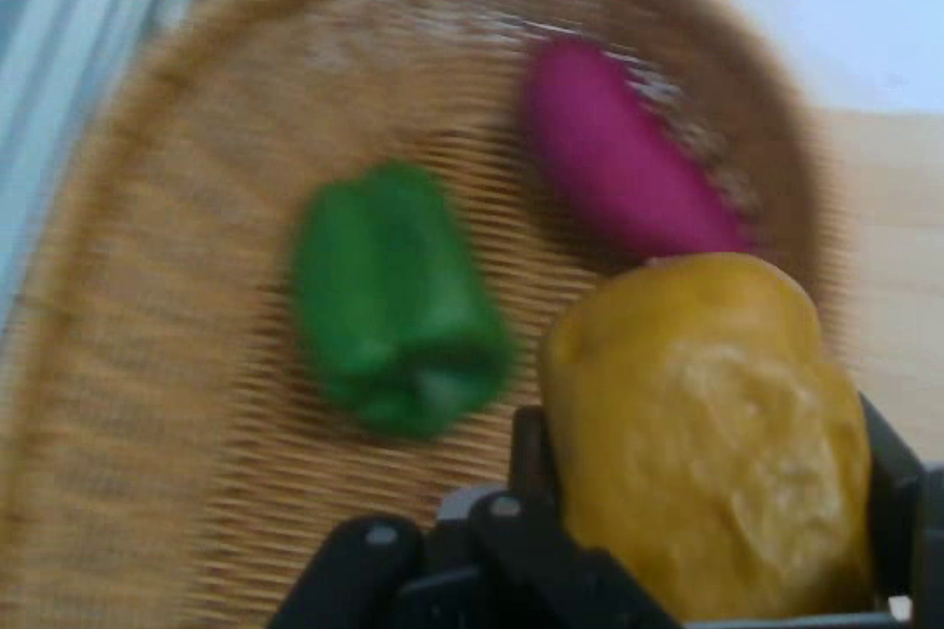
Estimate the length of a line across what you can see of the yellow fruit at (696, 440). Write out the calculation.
Actual span: about 4.5 cm
Endpoints: (555, 455), (864, 424)
Apparent span = sqrt((864 - 555)^2 + (455 - 424)^2) = 311 px
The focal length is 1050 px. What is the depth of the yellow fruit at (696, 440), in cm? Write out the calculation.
Distance from the camera = focal length * actual span / apparent span = 1050 * 4.5 / 311 = 15.2 cm
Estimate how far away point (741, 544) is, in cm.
14.0
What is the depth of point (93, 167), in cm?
37.2
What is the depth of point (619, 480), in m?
0.148
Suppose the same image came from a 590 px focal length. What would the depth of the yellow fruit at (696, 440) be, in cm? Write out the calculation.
Distance from the camera = focal length * actual span / apparent span = 590 * 4.5 / 311 = 8.5 cm
